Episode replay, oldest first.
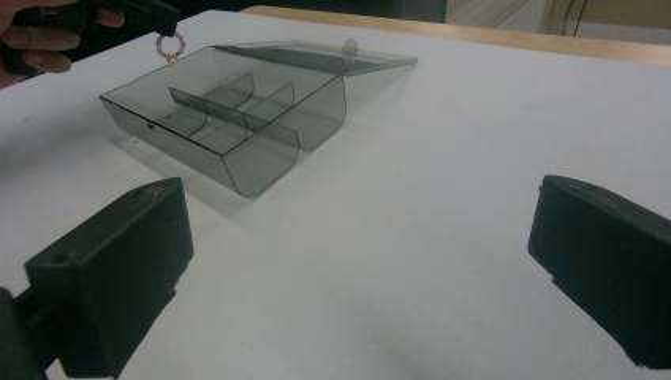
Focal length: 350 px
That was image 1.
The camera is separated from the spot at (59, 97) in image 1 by 0.436 meters.
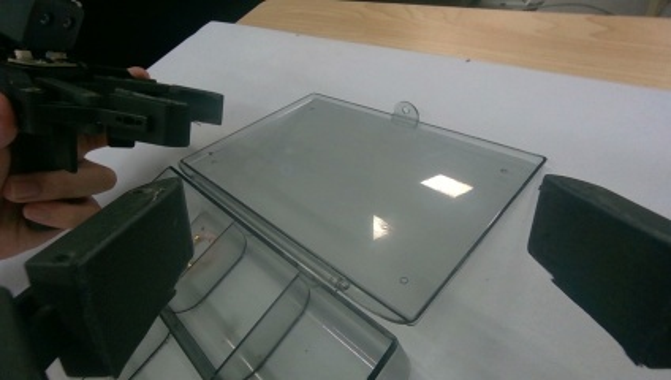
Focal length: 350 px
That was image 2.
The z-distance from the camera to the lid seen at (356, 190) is 0.217 meters.
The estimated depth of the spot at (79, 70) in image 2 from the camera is 0.219 meters.
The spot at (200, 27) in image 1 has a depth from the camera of 0.582 meters.
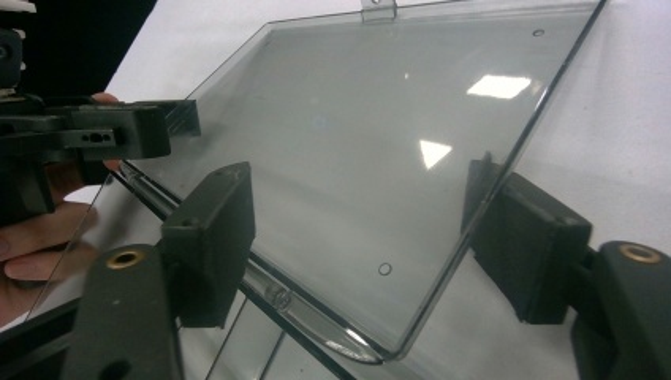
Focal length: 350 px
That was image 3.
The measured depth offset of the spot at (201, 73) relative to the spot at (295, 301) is 0.201 meters.
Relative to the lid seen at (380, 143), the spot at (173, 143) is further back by 0.082 meters.
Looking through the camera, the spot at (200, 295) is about 0.070 meters away.
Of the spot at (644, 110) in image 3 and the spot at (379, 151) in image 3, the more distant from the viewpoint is the spot at (379, 151) in image 3.
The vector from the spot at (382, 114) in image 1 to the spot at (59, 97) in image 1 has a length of 0.419 meters.
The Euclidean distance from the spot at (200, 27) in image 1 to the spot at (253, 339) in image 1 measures 0.574 meters.
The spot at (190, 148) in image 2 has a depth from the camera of 0.311 meters.
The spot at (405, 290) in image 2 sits 0.169 meters from the camera.
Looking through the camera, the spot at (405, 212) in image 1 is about 0.214 meters away.
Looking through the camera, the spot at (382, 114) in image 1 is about 0.302 meters away.
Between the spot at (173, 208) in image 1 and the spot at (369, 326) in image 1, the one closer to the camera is the spot at (173, 208) in image 1.
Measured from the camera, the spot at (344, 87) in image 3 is 0.162 meters away.
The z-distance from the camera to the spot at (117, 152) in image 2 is 0.350 meters.
